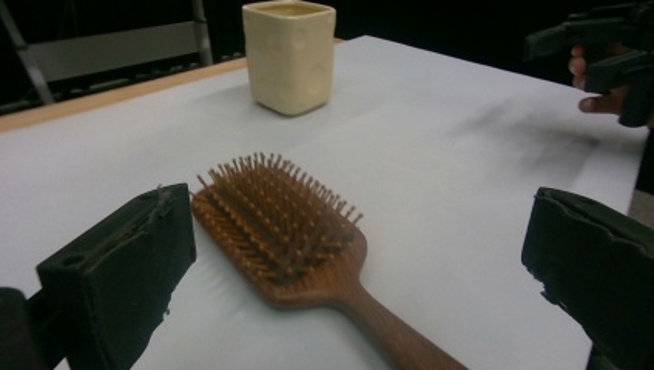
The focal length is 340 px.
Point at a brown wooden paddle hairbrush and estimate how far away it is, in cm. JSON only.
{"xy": [269, 211], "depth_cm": 23.0}
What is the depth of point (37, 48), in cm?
133.9
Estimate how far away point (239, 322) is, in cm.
19.4
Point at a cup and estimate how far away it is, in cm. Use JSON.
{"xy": [289, 26], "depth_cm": 33.2}
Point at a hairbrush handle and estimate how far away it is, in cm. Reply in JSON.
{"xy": [412, 352], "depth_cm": 16.7}
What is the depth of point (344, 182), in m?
0.30
